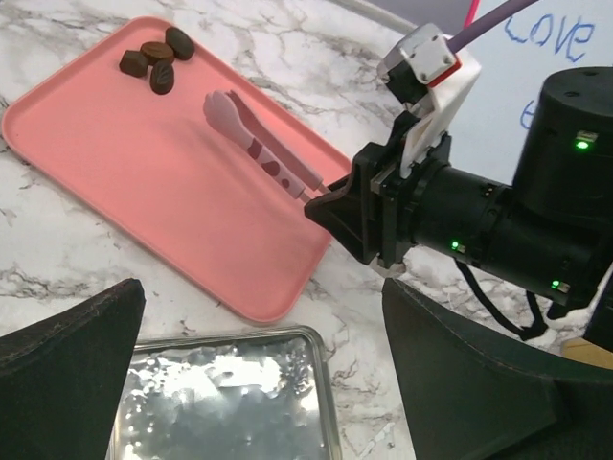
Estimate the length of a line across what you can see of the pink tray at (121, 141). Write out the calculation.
True size ~ 30.9 cm
Edge pixels: (65, 67), (322, 254)
Apparent size = sqrt((322 - 65)**2 + (254 - 67)**2) = 318 px
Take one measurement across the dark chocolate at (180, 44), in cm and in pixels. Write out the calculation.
True size ~ 3.9 cm
Edge pixels: (169, 27), (189, 58)
Apparent size = sqrt((189 - 169)**2 + (58 - 27)**2) = 37 px
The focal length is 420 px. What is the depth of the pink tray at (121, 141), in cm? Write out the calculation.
Depth = focal length * true size / apparent size = 420 * 30.9 / 318 = 40.8 cm
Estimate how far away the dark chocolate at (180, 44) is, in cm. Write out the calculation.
Depth = focal length * true size / apparent size = 420 * 3.9 / 37 = 44.3 cm
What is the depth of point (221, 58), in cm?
47.8
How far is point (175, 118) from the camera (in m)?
0.42
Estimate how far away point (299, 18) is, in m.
0.55
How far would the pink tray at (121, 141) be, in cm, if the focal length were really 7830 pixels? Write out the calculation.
Depth = focal length * true size / apparent size = 7830 * 30.9 / 318 = 760.8 cm
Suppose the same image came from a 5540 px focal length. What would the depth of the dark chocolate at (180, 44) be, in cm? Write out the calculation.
Depth = focal length * true size / apparent size = 5540 * 3.9 / 37 = 583.9 cm
